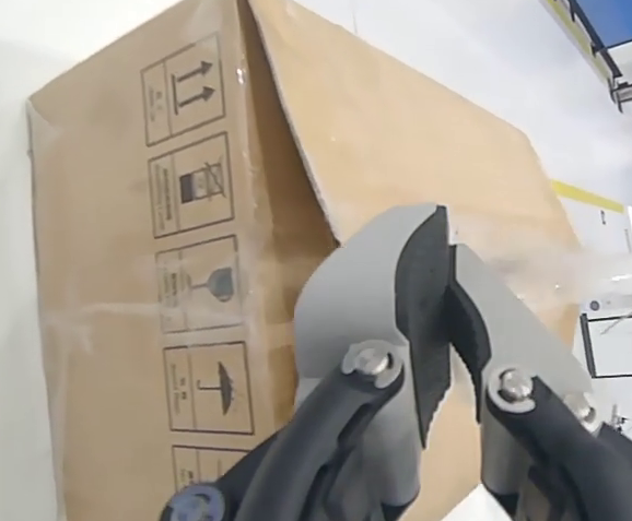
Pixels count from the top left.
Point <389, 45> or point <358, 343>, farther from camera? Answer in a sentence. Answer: Point <389, 45> is deeper.
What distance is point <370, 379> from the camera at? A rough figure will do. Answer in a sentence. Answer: The depth is 9 centimetres.
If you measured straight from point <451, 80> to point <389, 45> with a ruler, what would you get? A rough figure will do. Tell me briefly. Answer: About 45 centimetres, straight-line.
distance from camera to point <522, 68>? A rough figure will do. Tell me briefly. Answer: Somewhere near 281 centimetres.
